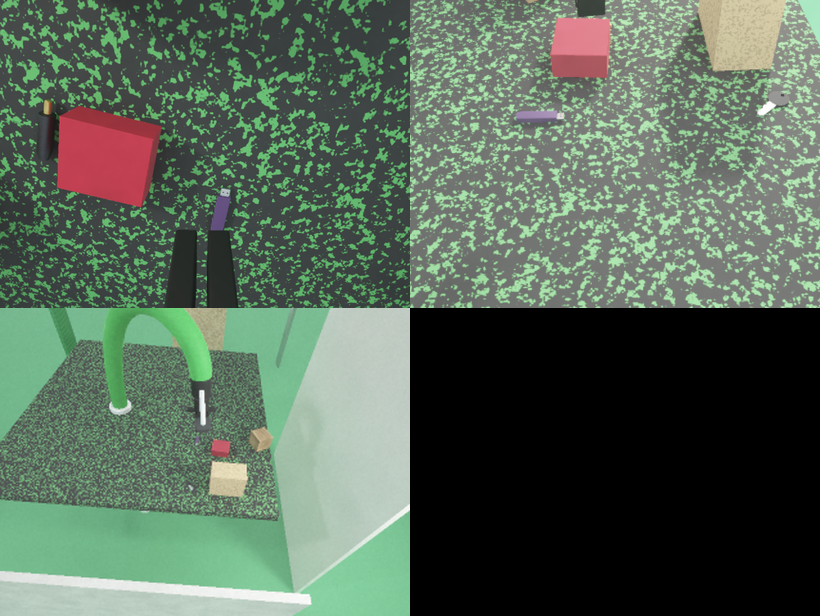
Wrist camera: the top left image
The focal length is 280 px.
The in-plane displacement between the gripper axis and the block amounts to 68 mm left and 9 mm up.
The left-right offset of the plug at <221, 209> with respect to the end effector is 15 mm right.
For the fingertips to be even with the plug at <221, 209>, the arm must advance 107 mm.
